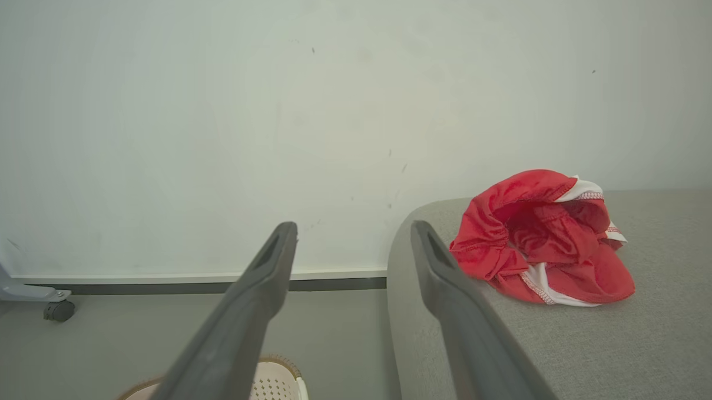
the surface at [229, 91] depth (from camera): 23.3 inches.
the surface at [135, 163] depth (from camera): 25.6 inches.
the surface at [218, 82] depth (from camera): 23.0 inches.
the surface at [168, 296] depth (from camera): 31.1 inches.
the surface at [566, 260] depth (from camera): 11.1 inches.
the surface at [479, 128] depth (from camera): 23.9 inches.
